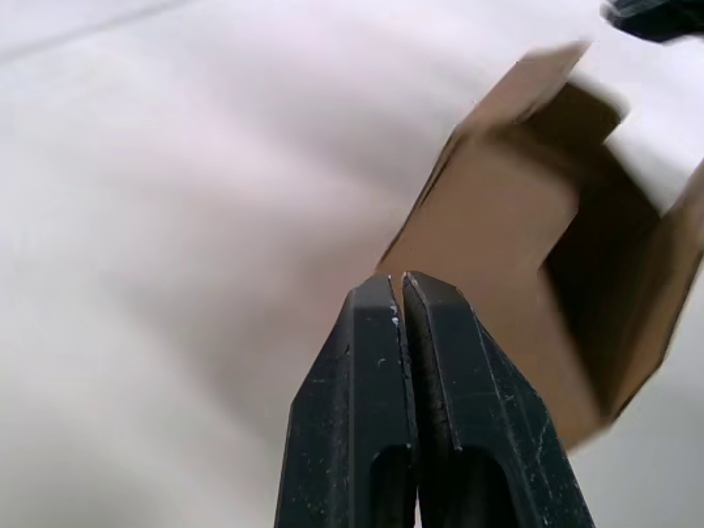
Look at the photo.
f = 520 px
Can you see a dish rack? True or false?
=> false
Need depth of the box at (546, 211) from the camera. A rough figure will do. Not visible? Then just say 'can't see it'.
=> 130 mm
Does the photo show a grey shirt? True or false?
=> false
